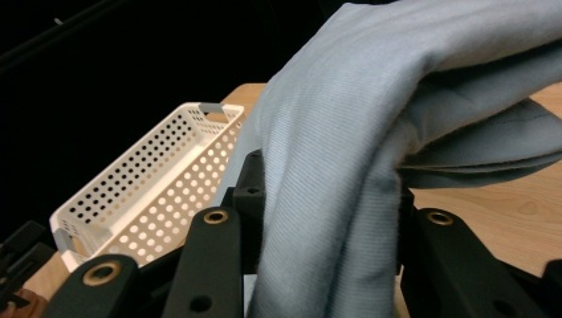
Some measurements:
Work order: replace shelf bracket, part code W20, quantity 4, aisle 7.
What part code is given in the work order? W20
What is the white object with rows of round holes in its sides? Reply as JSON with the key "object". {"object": "basket"}
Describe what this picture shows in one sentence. A black gripper holds a folded light blue cloth above a wooden table, with an empty white perforated basket behind it.
Say the depth of the cloth at 345,164. 2.2 inches
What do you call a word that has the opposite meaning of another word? An antonym
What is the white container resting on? A wooden table
